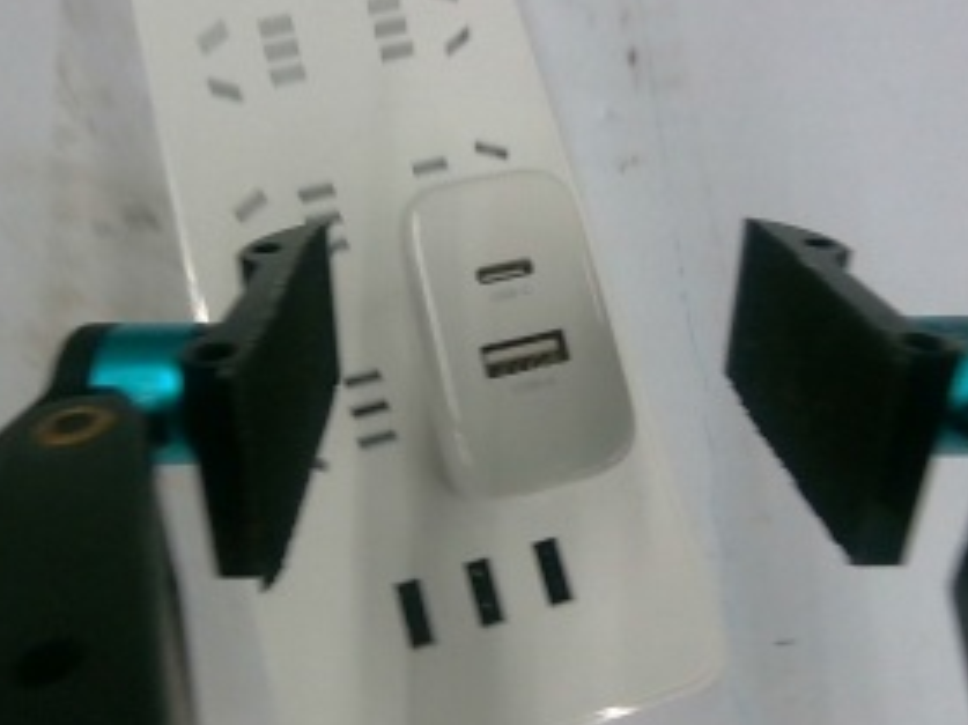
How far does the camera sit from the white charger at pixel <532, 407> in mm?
156
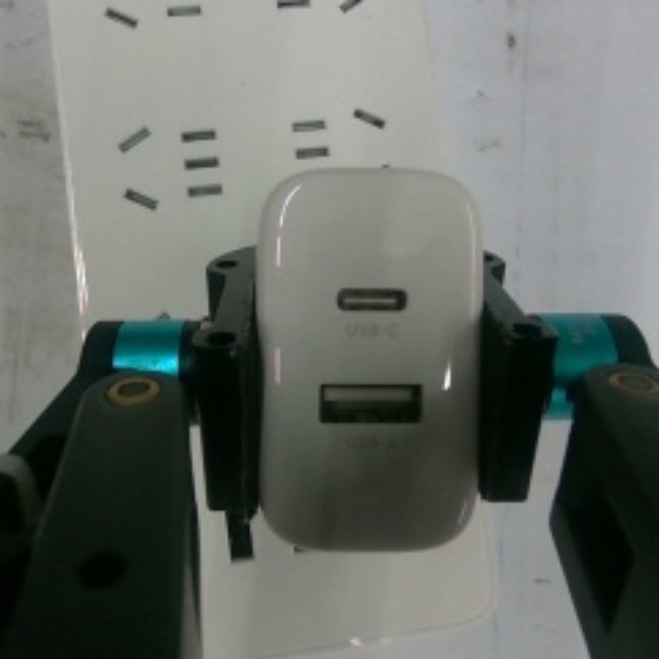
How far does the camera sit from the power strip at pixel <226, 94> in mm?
137
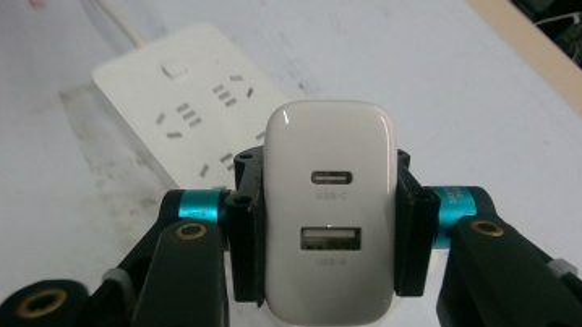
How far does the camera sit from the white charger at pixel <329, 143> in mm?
95
